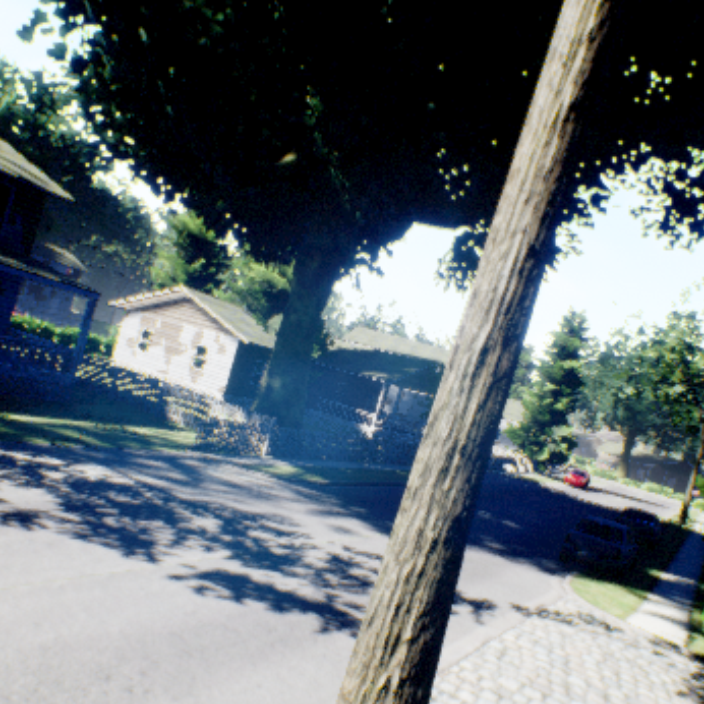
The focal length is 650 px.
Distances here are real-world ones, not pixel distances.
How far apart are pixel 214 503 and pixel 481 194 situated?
18250 mm

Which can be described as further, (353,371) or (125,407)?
(353,371)

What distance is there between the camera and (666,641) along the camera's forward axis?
555 inches

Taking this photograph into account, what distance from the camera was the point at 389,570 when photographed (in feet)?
19.0

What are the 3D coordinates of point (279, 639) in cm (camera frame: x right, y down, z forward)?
(-102, 411, 905)

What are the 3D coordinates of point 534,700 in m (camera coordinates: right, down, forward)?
(2.65, 5.07, 9.08)

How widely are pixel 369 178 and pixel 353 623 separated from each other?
15113 mm

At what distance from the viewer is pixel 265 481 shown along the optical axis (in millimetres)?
20629

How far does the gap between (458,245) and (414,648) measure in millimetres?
34240

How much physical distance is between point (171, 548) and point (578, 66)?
32.8 ft

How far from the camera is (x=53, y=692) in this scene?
6.44 meters

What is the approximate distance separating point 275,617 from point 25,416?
47.5 ft

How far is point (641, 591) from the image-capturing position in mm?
18905

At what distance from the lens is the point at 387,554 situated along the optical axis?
5884 millimetres

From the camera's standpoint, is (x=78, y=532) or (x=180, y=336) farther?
(x=180, y=336)

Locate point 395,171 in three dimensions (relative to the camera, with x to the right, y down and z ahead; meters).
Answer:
(1.45, -5.76, 21.42)

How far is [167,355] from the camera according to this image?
41.8 meters

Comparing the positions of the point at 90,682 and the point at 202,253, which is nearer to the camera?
the point at 90,682

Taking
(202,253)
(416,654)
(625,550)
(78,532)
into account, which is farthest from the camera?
(202,253)

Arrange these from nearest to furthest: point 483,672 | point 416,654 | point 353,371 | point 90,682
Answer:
point 416,654 → point 90,682 → point 483,672 → point 353,371

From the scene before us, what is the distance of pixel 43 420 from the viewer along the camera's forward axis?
2098cm

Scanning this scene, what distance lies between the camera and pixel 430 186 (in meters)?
23.6

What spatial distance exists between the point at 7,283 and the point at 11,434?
12.6 meters
